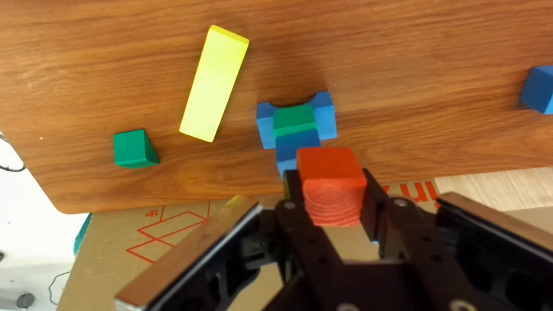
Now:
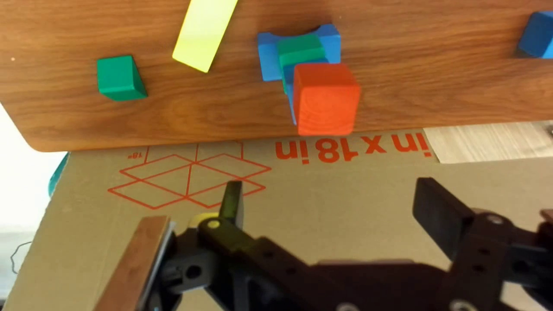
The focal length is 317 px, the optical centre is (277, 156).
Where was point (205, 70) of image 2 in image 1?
[210, 140]
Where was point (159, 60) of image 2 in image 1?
[168, 131]
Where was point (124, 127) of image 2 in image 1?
[140, 190]
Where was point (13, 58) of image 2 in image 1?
[41, 138]
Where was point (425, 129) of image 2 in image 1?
[434, 178]
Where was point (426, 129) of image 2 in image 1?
[435, 178]
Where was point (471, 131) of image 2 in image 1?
[483, 179]
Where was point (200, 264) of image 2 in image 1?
on the gripper
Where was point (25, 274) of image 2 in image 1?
out of view
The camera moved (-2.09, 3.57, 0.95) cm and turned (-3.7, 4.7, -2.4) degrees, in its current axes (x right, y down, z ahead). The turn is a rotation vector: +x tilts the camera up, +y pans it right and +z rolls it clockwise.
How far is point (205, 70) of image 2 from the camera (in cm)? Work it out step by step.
Same point in image 1: (210, 140)
Lens distortion: small
With the camera's turn undone = (210, 140) rotated by (3.7, -4.7, 2.4) degrees = (183, 115)
Shift in y = 115 − 70 = 45 px
Pixels from centre = 115 − 156 = -41 px
Depth = (focal length × move down − pixels from centre × move ahead) ÷ shift = (317 × 3.57 − (-41) × 0.95) ÷ 45 = (1131.69 − (-38.95)) ÷ 45 = 1170.64 ÷ 45 = 26.0 cm
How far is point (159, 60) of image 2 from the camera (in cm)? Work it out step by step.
Same point in image 1: (168, 131)
Lens distortion: small
With the camera's turn undone = (168, 131) rotated by (3.7, -4.7, 2.4) degrees = (139, 104)
Shift in y = 104 − 60 = 44 px
Pixels from centre = 104 − 156 = -52 px
Depth = (focal length × move down − pixels from centre × move ahead) ÷ shift = (317 × 3.57 − (-52) × 0.95) ÷ 44 = (1131.69 − (-49.4)) ÷ 44 = 1181.09 ÷ 44 = 26.8 cm
